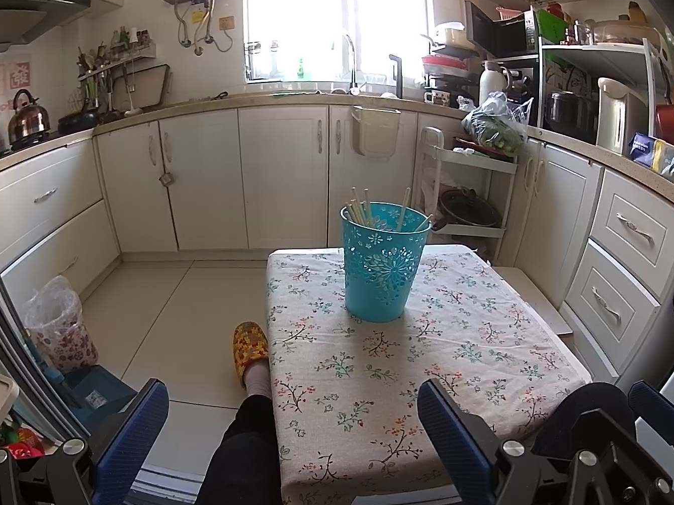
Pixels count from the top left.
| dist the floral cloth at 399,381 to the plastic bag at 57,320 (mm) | 956 |
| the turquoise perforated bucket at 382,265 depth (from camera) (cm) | 41.4 |
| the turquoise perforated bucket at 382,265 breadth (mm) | 114 |
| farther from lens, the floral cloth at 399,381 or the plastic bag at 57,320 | plastic bag |
